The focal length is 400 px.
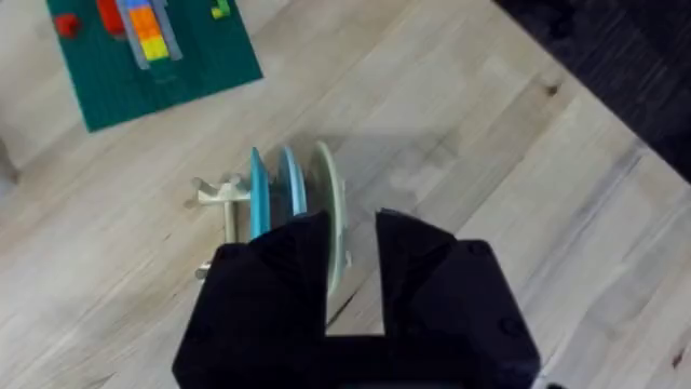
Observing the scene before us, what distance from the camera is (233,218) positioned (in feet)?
1.143

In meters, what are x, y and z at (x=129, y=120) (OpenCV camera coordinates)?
(-0.199, -0.061, 0.355)

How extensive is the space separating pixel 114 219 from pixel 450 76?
34.0cm

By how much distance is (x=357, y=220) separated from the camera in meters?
0.364

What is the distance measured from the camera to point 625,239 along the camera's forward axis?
390 mm

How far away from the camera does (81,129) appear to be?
350mm

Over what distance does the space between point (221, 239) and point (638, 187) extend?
16.22 inches

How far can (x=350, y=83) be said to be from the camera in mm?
384

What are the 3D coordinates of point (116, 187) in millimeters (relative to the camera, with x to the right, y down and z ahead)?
(-205, -1, 345)

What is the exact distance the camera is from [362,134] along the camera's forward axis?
0.378m

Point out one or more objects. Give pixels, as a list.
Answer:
- plates (292, 200)

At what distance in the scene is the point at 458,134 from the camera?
1.274ft

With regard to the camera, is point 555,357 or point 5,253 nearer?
point 5,253

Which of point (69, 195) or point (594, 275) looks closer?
point (69, 195)

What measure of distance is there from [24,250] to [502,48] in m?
0.480

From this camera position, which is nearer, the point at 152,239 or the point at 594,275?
the point at 152,239

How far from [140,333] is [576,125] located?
0.452 m

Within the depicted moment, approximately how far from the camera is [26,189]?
0.337 meters
